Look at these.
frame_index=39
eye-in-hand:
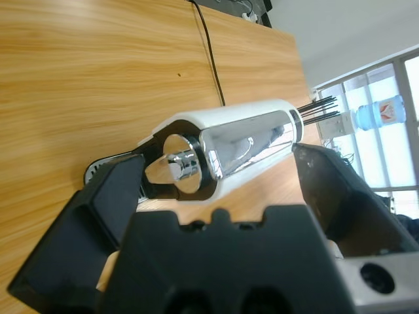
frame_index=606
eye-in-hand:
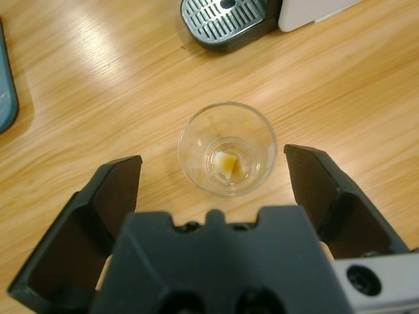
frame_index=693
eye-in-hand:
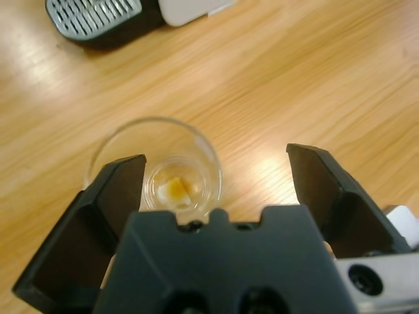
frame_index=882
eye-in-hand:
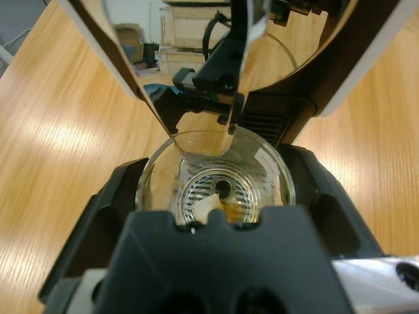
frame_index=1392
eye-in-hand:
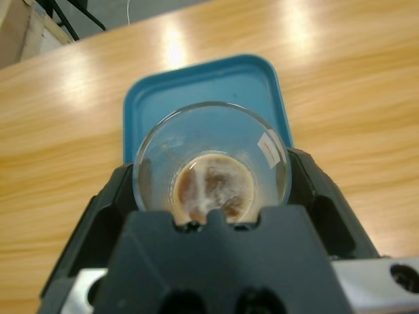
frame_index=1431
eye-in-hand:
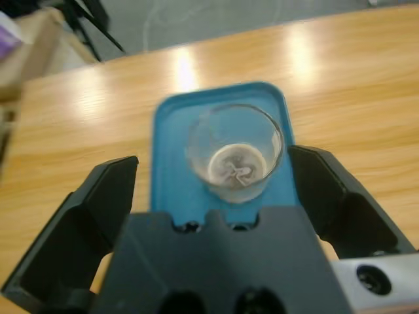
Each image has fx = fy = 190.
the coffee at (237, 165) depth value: 21.6 cm
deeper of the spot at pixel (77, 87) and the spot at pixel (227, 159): The spot at pixel (77, 87)
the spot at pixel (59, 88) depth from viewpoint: 32.9 cm
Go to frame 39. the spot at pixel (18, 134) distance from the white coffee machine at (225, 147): 27.4 cm
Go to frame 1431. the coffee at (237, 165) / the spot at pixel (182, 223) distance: 8.9 cm
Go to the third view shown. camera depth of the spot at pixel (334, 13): 21.6 cm
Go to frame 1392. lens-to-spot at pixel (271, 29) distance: 22.9 cm
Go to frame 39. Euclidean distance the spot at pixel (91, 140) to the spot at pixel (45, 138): 5.7 cm
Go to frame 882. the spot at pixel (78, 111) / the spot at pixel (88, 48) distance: 11.0 cm
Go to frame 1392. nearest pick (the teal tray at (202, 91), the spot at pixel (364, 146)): The spot at pixel (364, 146)
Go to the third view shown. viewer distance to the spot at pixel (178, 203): 18.2 cm
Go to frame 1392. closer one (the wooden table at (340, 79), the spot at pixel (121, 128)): The wooden table at (340, 79)
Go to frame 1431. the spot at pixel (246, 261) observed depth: 4.5 cm
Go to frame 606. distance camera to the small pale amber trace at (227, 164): 22.0 cm
